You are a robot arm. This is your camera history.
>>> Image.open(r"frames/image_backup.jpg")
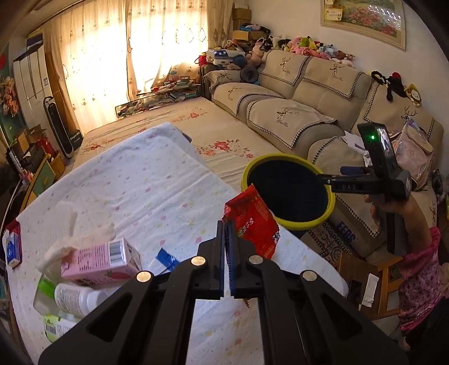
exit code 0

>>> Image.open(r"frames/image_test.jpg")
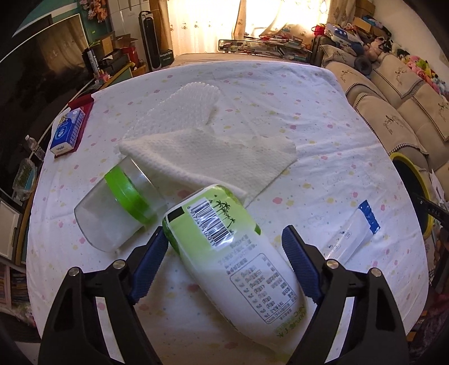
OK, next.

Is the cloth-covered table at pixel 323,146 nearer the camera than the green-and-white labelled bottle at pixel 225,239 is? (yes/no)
no
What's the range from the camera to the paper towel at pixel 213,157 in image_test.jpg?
6.3 inches from the camera.
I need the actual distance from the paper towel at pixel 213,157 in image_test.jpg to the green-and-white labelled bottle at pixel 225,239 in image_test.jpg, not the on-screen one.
I get 3.6 inches.
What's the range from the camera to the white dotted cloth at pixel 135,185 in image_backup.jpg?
12.4 inches from the camera.
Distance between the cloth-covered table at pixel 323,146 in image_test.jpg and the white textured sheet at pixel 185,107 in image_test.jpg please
That's roughly 7.1 inches.
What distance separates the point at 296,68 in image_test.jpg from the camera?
10.9 inches.
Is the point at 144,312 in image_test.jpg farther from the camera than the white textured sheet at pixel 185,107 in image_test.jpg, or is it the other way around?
The white textured sheet at pixel 185,107 in image_test.jpg is the more distant one.
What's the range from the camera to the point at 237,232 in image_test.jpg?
3.5 inches, roughly.
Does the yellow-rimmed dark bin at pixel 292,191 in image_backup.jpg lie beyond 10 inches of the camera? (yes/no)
yes
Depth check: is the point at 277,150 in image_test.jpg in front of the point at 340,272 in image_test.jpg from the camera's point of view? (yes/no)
no
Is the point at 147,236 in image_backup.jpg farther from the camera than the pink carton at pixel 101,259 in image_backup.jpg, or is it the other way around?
The point at 147,236 in image_backup.jpg, by depth.
